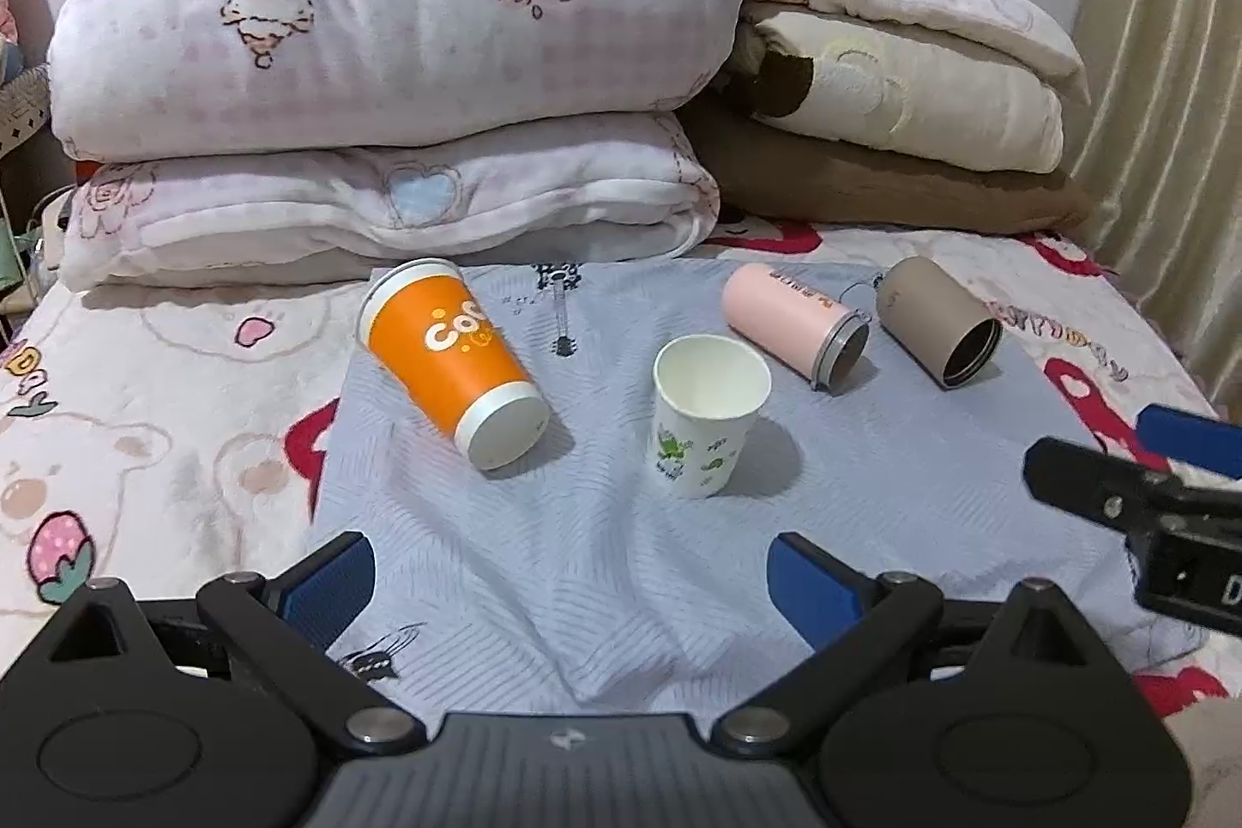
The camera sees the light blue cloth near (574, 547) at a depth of 34.6 centimeters.
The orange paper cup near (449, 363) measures 6.8 centimeters across.
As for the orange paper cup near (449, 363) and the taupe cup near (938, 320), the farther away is the taupe cup.
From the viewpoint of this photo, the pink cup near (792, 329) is 44.8 centimeters away.
